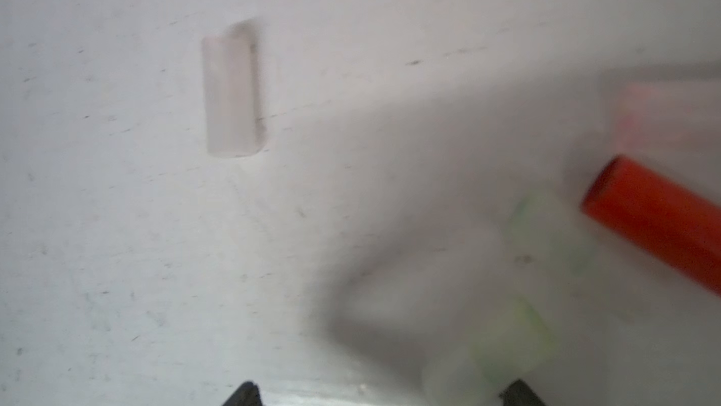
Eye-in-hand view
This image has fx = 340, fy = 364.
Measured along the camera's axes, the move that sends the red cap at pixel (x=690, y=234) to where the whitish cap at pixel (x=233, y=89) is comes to 12 centimetres left, 4 centimetres up and 5 centimetres forward.
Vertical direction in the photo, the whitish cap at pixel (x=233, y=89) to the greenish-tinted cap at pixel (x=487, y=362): down.
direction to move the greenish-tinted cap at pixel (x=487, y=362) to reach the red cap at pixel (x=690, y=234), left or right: right
